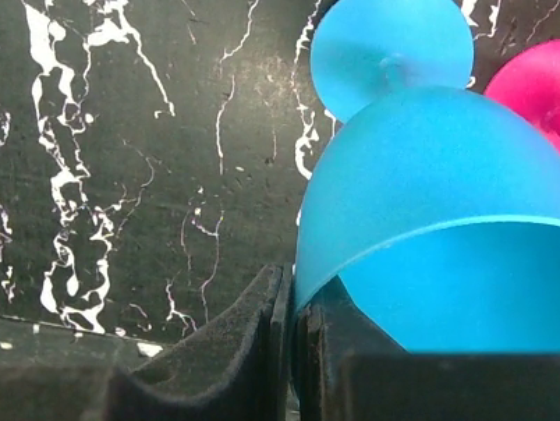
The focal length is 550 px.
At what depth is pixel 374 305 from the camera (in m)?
0.162

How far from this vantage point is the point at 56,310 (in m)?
0.349

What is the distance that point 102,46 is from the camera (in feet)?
0.870

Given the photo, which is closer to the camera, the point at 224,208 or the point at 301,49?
the point at 301,49

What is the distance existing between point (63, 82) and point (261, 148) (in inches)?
3.97

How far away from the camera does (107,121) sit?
28.4 cm

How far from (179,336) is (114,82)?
163mm

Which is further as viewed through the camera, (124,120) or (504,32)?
(124,120)

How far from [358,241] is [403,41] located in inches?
6.40

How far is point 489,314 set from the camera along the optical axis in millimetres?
154

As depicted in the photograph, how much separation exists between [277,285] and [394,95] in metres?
0.069

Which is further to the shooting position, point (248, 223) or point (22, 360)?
point (22, 360)

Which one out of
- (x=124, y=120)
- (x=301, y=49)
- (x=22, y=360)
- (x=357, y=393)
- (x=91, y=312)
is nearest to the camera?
(x=357, y=393)

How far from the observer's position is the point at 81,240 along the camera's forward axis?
321mm

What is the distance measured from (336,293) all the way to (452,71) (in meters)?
0.169

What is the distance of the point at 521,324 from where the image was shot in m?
0.146

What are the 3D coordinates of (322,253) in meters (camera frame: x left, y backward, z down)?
(-0.009, -0.114, 0.009)

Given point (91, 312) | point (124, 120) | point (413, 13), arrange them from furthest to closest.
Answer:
point (91, 312), point (124, 120), point (413, 13)

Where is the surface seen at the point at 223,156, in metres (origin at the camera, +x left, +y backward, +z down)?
(0.029, -0.289, -0.028)

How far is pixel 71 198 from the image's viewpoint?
308mm

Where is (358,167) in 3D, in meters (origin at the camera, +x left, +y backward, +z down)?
(-0.019, -0.129, -0.010)

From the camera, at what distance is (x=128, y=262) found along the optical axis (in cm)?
32.7

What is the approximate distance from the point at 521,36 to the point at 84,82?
21.0 cm
